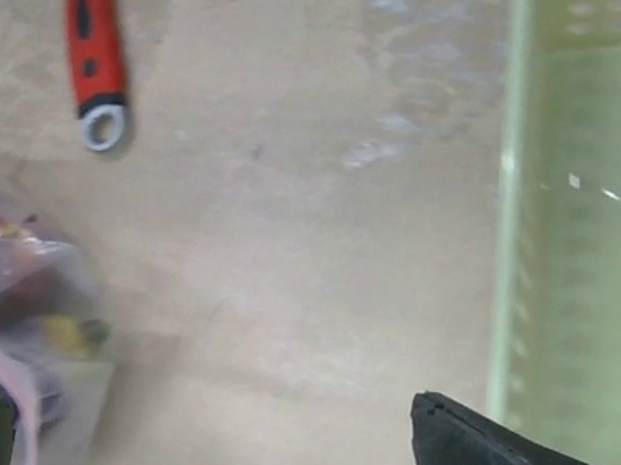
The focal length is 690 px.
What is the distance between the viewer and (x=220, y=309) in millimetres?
383

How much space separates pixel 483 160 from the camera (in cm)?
36.0

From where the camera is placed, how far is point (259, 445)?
35.7 centimetres

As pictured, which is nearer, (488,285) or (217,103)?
(488,285)

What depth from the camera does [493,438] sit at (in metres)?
0.11

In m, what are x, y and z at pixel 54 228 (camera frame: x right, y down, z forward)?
(-0.167, -0.003, 0.432)

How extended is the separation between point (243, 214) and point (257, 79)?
0.266ft

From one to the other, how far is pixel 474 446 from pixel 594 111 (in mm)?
271

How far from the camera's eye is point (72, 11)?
45.2cm

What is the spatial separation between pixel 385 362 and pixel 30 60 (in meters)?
0.32

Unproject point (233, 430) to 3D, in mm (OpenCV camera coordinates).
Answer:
(-42, 108, 363)

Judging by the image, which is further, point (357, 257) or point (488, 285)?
point (357, 257)

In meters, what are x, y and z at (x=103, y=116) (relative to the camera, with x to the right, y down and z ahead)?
(-0.132, -0.074, 0.432)

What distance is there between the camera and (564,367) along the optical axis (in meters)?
0.32

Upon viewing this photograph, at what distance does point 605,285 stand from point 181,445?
0.749 feet

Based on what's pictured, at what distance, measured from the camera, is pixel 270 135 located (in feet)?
1.31

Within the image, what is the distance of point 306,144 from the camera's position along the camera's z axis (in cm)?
39.3

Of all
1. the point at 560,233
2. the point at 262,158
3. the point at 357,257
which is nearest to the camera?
the point at 560,233

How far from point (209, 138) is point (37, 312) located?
143mm

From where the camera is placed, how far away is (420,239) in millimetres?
360

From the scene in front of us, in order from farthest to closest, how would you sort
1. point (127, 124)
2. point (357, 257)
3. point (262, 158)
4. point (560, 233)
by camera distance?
point (127, 124)
point (262, 158)
point (357, 257)
point (560, 233)

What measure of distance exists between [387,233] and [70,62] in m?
0.24
